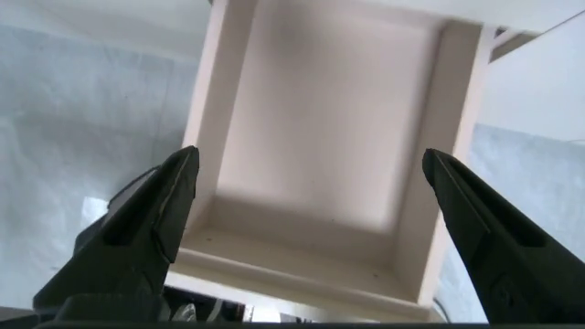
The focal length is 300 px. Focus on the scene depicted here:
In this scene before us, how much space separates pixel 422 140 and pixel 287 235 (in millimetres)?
260

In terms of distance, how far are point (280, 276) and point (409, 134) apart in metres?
0.283

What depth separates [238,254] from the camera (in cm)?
41.5

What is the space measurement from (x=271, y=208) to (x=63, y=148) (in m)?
0.749

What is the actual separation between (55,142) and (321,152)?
83.9cm

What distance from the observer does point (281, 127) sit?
47.0 centimetres

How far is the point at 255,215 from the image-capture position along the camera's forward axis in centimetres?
49.4

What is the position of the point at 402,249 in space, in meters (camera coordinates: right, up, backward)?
(0.172, -0.132, -0.458)

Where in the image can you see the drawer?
(320, 119)

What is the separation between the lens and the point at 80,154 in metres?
0.865

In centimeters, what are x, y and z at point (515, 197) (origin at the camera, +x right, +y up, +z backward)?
(60.3, -9.3, -79.4)

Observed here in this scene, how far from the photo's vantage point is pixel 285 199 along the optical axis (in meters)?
0.488

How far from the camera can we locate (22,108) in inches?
33.57

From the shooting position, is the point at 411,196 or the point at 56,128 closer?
the point at 411,196

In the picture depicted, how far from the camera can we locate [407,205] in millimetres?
471

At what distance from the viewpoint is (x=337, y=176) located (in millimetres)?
476

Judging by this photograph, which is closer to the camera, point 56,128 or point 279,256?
point 279,256
